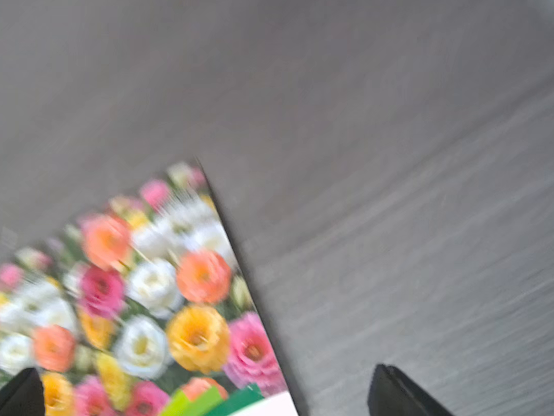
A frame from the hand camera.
[INFO] measured depth of the spot at pixel (507, 299): 19 cm
[INFO] distance between the spot at pixel (345, 130) and the spot at pixel (507, 299): 11 cm
[INFO] camera range to the spot at pixel (345, 130): 19 cm
[INFO] Euclidean distance the spot at pixel (122, 81) to the spot at pixel (337, 19): 13 cm
[INFO] camera-to-spot at pixel (494, 287) distance: 19 cm
[INFO] the spot at pixel (315, 39) distance from viewpoint: 19 cm
